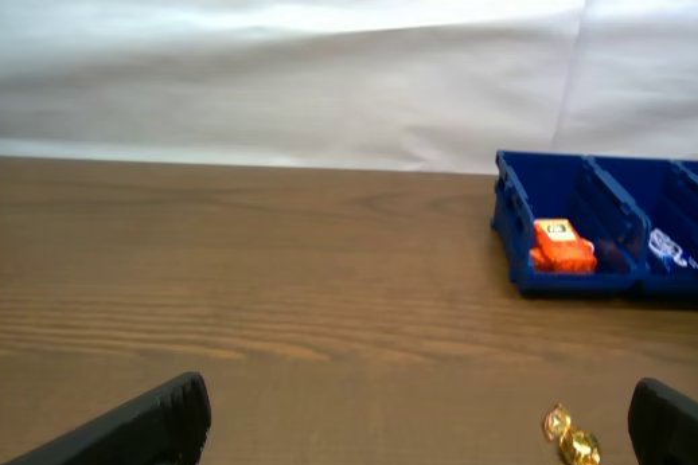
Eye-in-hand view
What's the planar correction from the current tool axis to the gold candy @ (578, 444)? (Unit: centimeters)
It's 9.5 cm right and 15.1 cm down in the gripper's frame.
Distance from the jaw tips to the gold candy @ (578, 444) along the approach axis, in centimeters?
Looks like 11.6 cm.
